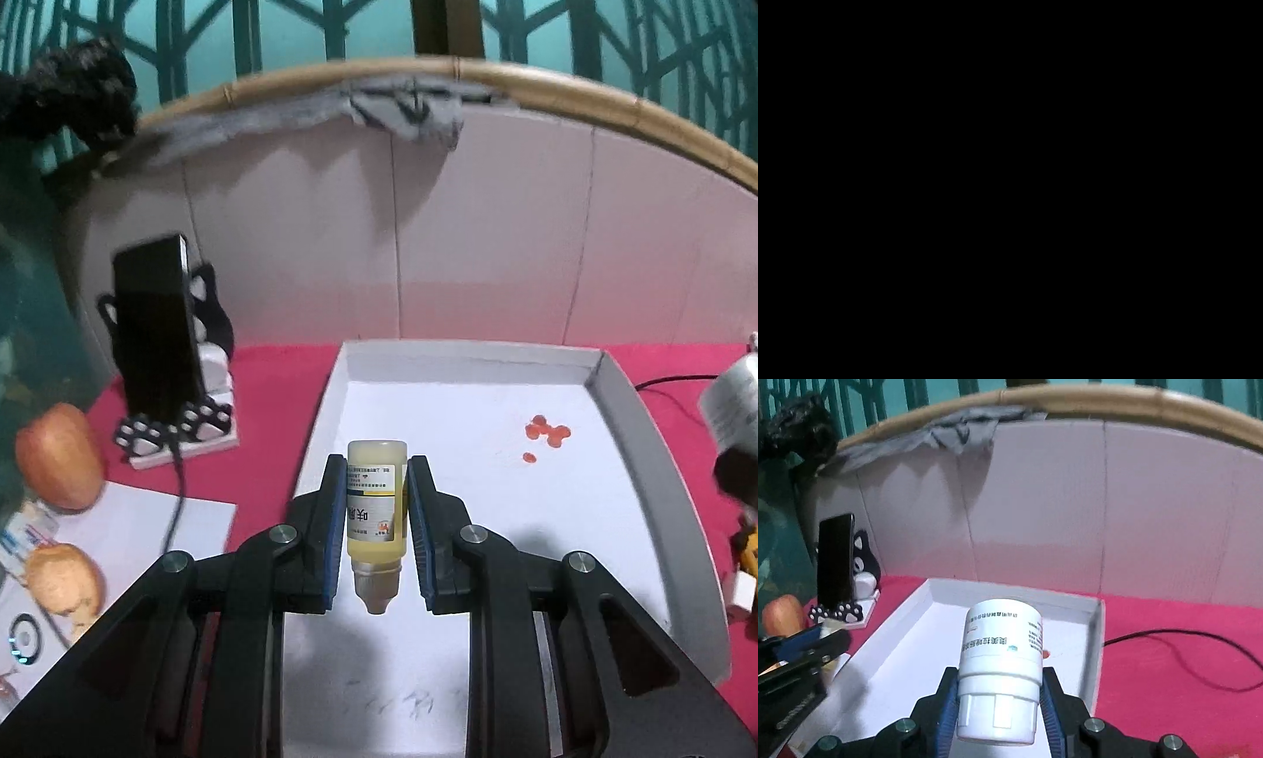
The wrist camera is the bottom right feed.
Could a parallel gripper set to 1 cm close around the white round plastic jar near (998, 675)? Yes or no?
No
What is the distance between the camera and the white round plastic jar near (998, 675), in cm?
10.0
